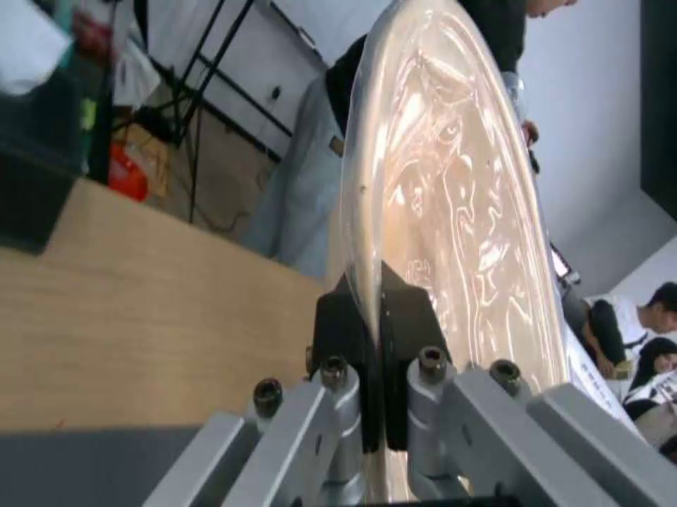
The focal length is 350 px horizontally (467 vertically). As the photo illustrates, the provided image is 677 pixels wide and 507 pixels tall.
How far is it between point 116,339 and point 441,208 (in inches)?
12.95

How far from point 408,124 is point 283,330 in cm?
41.8

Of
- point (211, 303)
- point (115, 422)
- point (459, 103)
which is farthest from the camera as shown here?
point (211, 303)

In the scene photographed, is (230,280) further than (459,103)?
Yes

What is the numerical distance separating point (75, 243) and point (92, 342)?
0.099m

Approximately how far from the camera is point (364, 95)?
14.0 cm

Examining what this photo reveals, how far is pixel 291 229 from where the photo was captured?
1037mm

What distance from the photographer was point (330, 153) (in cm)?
94.9

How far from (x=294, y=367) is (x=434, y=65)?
417mm

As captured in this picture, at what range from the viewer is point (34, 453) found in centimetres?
25.6

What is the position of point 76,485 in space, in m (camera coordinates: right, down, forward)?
(-0.201, 0.128, 0.263)

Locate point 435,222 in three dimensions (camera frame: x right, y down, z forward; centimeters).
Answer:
(5.6, -1.7, 20.6)

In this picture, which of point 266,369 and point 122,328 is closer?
point 122,328

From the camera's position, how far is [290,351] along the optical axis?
0.544 meters

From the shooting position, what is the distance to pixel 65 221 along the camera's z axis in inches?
14.86

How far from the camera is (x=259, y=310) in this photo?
54.1 centimetres

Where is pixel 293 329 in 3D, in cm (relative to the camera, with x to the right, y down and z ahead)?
(-7.9, 8.6, 58.3)

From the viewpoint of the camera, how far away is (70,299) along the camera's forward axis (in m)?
0.333

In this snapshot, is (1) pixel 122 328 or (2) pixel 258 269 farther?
(2) pixel 258 269

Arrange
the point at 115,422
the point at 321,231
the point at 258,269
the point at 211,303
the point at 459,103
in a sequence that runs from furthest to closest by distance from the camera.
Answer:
the point at 321,231
the point at 258,269
the point at 211,303
the point at 115,422
the point at 459,103

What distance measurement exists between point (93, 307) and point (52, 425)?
3.91 inches

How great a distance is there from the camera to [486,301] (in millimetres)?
215

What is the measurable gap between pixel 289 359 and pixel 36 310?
0.308 metres
